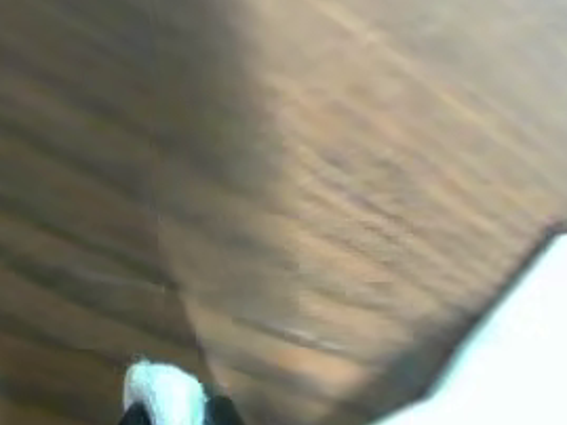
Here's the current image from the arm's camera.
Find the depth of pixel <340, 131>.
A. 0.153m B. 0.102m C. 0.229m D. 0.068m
A

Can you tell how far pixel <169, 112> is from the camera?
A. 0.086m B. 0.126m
B

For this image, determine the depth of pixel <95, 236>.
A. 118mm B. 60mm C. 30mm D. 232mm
A

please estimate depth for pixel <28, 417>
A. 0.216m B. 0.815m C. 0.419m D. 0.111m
D

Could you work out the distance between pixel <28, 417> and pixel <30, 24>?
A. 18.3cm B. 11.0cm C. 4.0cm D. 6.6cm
D

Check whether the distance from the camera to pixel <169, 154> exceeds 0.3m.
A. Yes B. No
B

